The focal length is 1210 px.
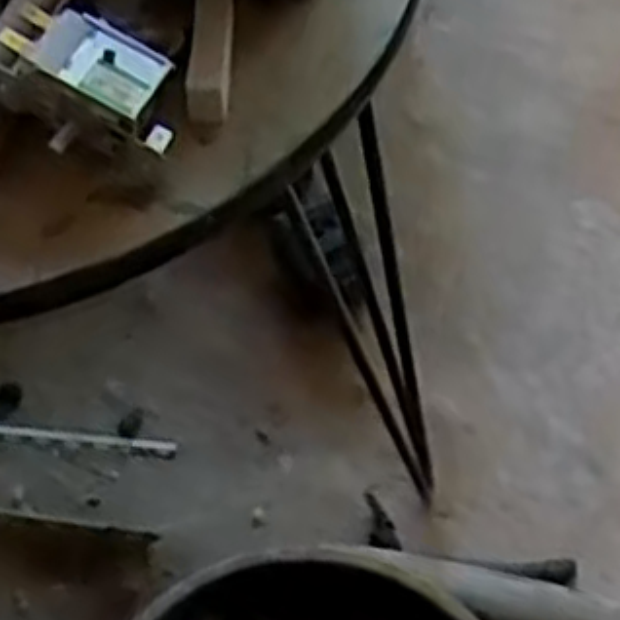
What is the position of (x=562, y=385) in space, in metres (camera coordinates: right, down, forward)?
(0.177, 0.052, 0.862)

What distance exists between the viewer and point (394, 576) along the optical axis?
64.9cm

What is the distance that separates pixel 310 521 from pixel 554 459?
0.173 metres

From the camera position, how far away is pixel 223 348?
35.07 inches

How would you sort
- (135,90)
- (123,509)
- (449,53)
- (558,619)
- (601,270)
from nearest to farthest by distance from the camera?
1. (135,90)
2. (558,619)
3. (123,509)
4. (601,270)
5. (449,53)

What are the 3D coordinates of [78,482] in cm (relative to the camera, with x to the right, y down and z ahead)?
(-15.9, 11.9, 83.5)

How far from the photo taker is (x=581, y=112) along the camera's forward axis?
100.8cm

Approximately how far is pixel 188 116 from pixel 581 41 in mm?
706

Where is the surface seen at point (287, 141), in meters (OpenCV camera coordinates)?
(-0.008, -0.057, 0.412)

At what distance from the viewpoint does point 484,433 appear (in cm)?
84.9

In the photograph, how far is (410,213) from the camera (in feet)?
3.023

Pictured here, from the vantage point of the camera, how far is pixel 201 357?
889mm

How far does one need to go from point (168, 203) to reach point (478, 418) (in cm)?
49.6

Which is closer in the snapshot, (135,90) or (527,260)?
(135,90)

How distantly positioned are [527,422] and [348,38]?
18.78 inches

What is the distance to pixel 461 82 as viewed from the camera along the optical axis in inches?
39.59

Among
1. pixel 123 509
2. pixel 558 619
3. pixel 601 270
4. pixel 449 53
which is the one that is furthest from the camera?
pixel 449 53

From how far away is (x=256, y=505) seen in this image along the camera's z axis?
823 millimetres

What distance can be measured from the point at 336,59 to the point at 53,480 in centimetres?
49.3

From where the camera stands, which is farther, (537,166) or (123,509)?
(537,166)

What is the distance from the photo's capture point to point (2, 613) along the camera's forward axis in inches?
31.65

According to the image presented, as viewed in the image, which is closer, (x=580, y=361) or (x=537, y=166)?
(x=580, y=361)

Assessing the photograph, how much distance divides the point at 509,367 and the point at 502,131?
0.740ft
